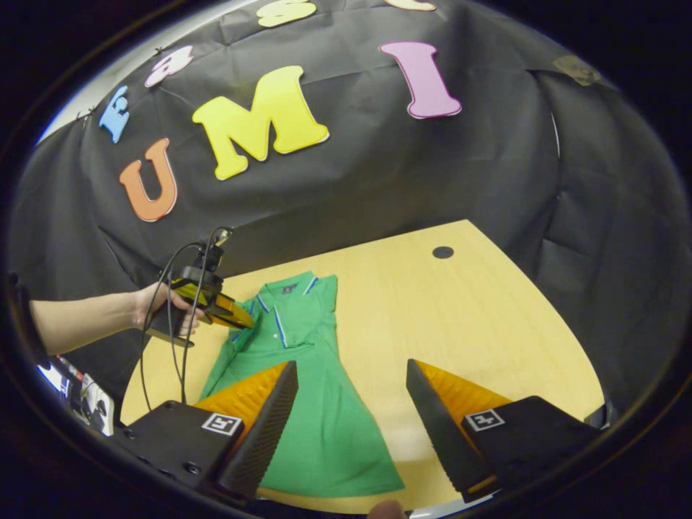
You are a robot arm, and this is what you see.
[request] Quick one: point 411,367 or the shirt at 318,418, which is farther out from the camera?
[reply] shirt at 318,418
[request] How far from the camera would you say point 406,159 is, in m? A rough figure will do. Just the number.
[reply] 0.55
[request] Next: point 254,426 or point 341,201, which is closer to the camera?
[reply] point 254,426
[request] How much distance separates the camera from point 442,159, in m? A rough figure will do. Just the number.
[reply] 0.54
